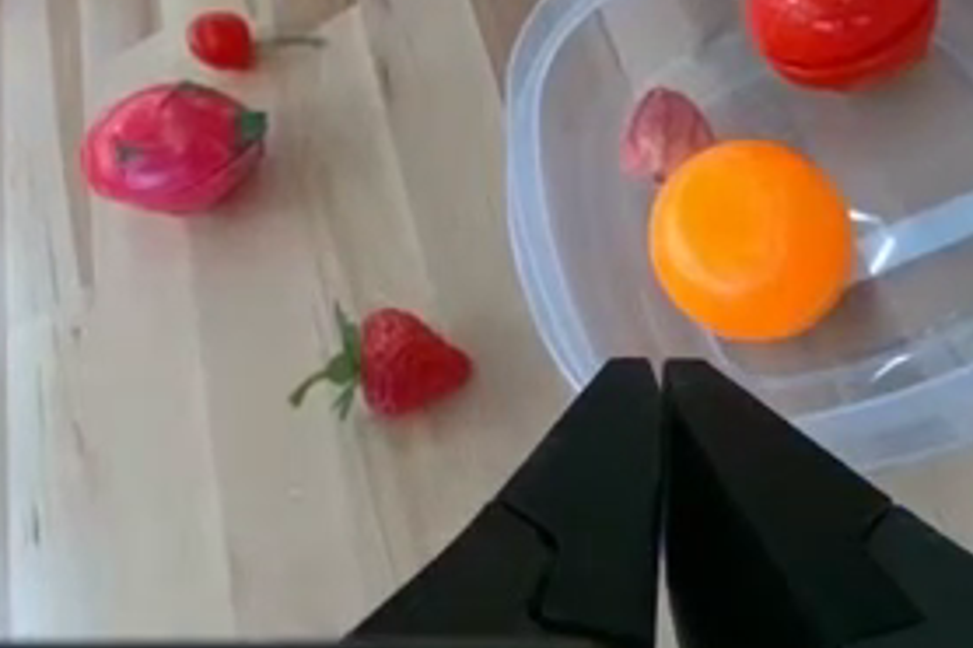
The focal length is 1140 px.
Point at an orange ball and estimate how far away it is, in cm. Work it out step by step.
Location: (747, 239)
Edge pixels: (679, 168), (825, 314)
Span in pixels = √((825 - 679)² + (314 - 168)²) = 206 px
Physical span ≈ 5.6 cm
Depth = focal length × physical span / span in pixels = 1140 × 5.6 / 206 = 31.0 cm
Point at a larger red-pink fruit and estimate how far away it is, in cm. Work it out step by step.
Location: (169, 145)
Edge pixels: (92, 127), (255, 168)
Span in pixels = √((255 - 92)² + (168 - 127)²) = 168 px
Physical span ≈ 5.8 cm
Depth = focal length × physical span / span in pixels = 1140 × 5.8 / 168 = 39.4 cm
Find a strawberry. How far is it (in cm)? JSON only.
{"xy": [393, 369], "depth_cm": 34.2}
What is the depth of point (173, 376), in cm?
39.5
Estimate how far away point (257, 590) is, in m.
0.345
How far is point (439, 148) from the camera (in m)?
0.394
